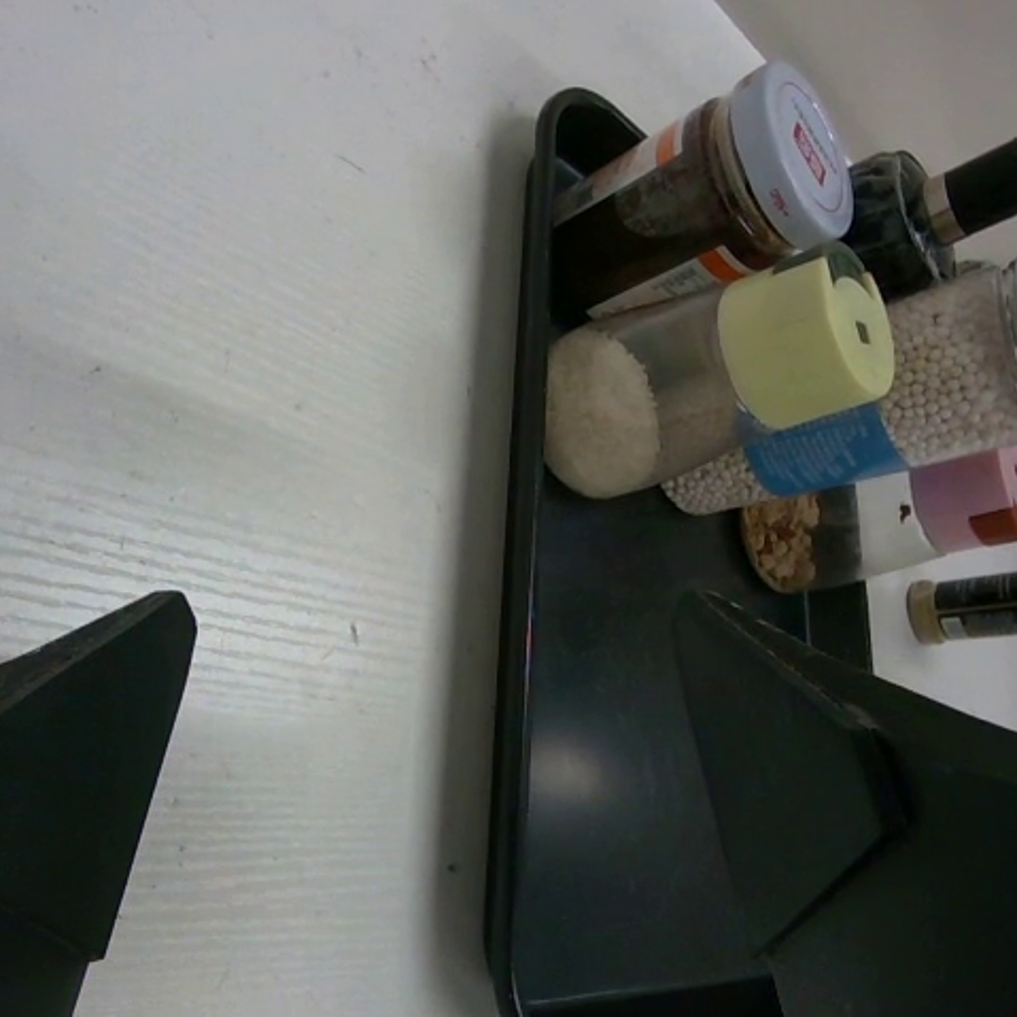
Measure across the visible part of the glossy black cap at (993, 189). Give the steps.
Actual size ≈ 2.4 cm
Endpoints: (978, 155), (1007, 219)
Apparent size = √((1007 − 978)² + (219 − 155)²) = 70 px
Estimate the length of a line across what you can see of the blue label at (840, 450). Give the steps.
Actual size ≈ 4.8 cm
Endpoints: (757, 476), (889, 436)
Apparent size = √((889 − 757)² + (476 − 436)²) = 138 px
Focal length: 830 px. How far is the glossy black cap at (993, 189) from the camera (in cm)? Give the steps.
Distance = focal length × actual size ÷ apparent size = 830 × 2.4 ÷ 70 = 28.5 cm
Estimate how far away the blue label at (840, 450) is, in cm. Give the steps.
Distance = focal length × actual size ÷ apparent size = 830 × 4.8 ÷ 138 = 28.9 cm
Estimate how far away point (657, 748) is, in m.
0.31
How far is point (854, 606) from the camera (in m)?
0.40
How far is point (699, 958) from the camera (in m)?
0.30
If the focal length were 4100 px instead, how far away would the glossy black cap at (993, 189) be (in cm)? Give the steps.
Distance = focal length × actual size ÷ apparent size = 4100 × 2.4 ÷ 70 = 140.6 cm
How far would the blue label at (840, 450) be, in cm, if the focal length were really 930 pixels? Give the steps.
Distance = focal length × actual size ÷ apparent size = 930 × 4.8 ÷ 138 = 32.3 cm
